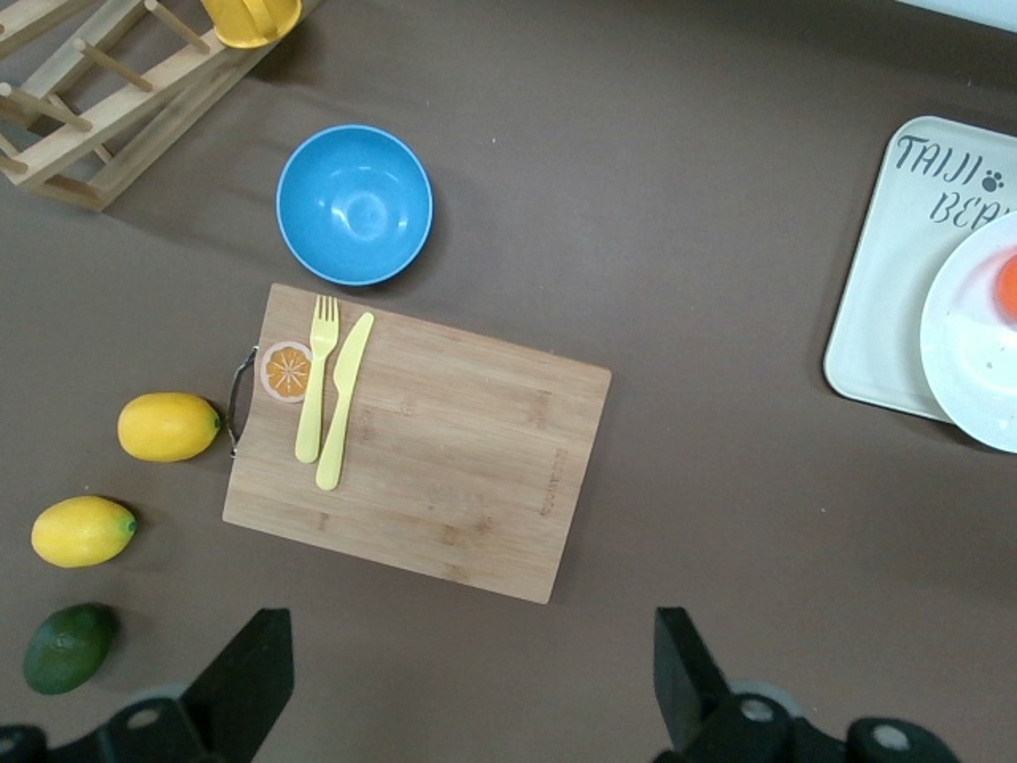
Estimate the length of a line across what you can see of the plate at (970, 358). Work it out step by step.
Real span ≈ 18.5 cm
Edge pixels: (968, 237), (968, 434)
Span in the image = 434 - 237 = 197 px
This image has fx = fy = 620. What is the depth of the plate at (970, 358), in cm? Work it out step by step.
Distance = focal length * real span / span in the image = 620 * 18.5 / 197 = 58.2 cm
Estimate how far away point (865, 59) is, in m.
0.561
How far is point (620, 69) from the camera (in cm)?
56.4
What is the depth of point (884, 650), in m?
0.612
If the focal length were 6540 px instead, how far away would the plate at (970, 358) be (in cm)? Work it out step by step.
Distance = focal length * real span / span in the image = 6540 * 18.5 / 197 = 614.2 cm
